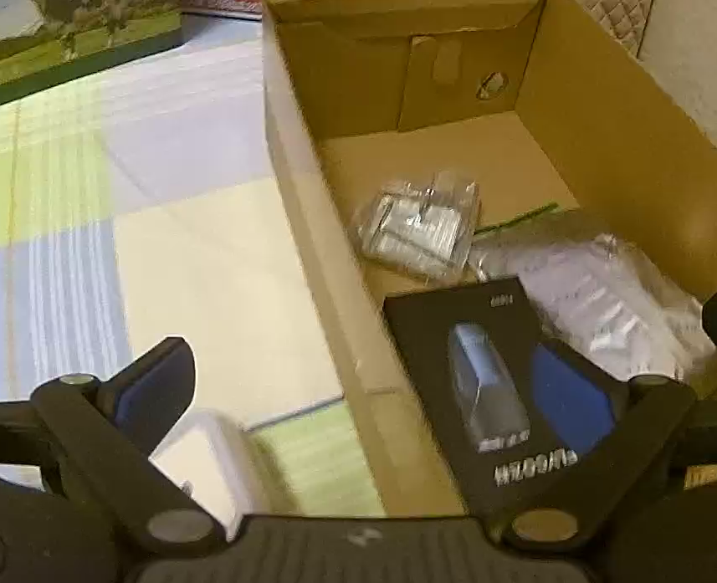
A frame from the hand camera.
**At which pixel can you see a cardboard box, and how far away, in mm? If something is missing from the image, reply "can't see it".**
column 676, row 133, 318 millimetres

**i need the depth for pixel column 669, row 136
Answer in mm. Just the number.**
323

